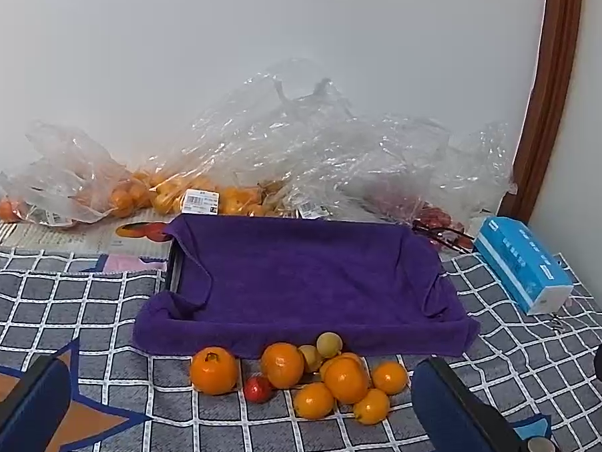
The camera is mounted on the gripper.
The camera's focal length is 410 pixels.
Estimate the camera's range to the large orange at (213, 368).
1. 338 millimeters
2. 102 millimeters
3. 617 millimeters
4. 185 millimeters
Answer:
1
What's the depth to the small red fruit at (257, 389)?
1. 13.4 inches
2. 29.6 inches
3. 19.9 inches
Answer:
1
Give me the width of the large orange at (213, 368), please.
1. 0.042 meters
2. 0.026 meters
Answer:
1
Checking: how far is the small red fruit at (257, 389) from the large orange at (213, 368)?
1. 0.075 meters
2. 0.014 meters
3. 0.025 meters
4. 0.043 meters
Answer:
4
